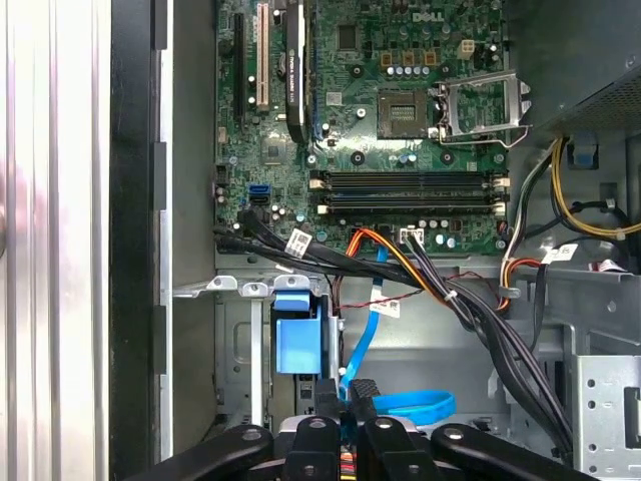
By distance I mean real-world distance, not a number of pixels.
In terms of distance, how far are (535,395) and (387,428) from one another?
15.7cm

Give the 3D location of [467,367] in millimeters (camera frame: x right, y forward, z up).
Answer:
(131, 347, -107)

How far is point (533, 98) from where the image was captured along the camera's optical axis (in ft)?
0.991

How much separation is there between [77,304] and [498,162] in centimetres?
39.1

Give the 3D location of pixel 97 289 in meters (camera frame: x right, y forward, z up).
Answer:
(-0.200, 0.358, -0.040)

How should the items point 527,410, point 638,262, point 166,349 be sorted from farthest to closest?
point 638,262 → point 527,410 → point 166,349

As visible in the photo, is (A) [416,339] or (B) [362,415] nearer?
(B) [362,415]

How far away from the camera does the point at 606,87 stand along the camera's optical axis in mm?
226

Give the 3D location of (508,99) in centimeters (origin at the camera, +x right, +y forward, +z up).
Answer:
(15.3, 31.7, 11.7)

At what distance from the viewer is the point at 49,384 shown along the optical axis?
35.7 centimetres

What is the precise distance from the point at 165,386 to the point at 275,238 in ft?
0.397

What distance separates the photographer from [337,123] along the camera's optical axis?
1.108 feet

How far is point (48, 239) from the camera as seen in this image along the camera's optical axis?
360 millimetres

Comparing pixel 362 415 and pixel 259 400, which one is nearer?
pixel 362 415

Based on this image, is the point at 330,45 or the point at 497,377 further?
the point at 330,45

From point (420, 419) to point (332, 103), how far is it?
254 millimetres

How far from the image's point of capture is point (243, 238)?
0.292 meters

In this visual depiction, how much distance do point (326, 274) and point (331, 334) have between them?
0.254ft

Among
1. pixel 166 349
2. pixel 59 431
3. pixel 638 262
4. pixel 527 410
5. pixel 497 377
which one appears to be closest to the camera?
pixel 166 349

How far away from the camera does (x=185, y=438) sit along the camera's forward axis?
10.01 inches

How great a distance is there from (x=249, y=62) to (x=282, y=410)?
0.277m

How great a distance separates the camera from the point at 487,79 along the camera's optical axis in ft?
1.044

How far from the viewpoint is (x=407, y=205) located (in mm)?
315
